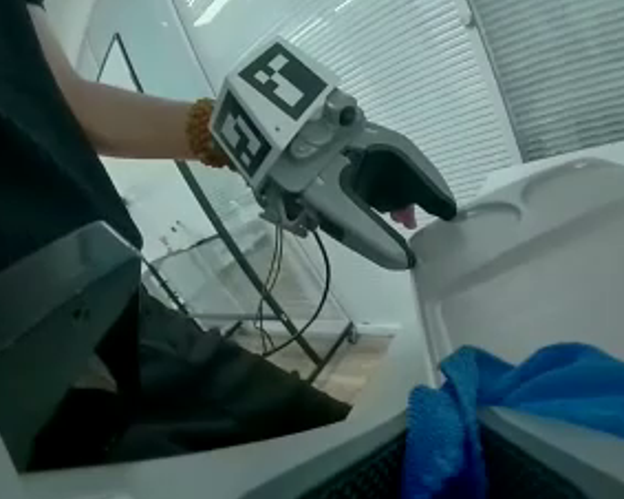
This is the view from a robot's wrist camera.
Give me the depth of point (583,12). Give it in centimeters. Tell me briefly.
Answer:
Looking through the camera, point (583,12) is about 46.4 centimeters away.
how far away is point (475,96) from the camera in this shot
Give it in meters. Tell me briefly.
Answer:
Looking through the camera, point (475,96) is about 0.742 meters away.
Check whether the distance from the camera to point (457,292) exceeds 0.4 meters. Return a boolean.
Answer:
false
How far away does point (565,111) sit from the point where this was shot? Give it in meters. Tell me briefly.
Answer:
Point (565,111) has a depth from the camera of 0.607 meters.
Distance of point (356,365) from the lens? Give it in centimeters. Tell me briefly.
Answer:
From the lens, point (356,365) is about 157.5 centimeters away.
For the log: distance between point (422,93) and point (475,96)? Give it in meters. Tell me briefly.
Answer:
The distance of point (422,93) from point (475,96) is about 0.153 meters.
